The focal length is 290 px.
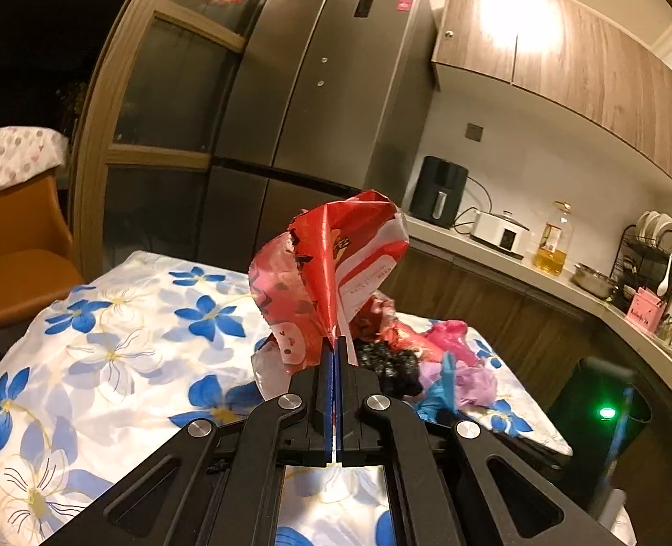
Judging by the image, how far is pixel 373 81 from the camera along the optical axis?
30.52 inches

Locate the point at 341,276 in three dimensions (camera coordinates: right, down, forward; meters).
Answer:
(0.003, 0.002, 0.171)

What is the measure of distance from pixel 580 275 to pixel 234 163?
165.1cm

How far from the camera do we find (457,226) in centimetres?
130.7

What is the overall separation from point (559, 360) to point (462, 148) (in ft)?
3.651

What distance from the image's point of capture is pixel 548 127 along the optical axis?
1.047m

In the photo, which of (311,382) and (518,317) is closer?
(311,382)

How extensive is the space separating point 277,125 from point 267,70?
0.273 metres

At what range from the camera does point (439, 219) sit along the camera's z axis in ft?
3.802

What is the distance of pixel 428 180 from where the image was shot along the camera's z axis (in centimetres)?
118.1

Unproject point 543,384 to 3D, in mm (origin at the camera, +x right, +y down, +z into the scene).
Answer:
(812, 433, 845)

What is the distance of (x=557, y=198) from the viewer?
113.8 centimetres

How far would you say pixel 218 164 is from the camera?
1.094 meters

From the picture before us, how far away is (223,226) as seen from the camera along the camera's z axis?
3.690 ft

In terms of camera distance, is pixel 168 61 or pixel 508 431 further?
pixel 168 61

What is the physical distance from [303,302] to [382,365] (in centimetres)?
18.3

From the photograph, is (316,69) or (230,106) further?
(230,106)

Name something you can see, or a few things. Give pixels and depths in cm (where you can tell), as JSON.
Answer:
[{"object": "fridge", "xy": [310, 93], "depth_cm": 86.2}, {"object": "orange chair", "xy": [12, 239]}, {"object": "dark bin", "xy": [593, 400]}, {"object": "counter", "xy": [527, 268], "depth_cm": 81.0}]
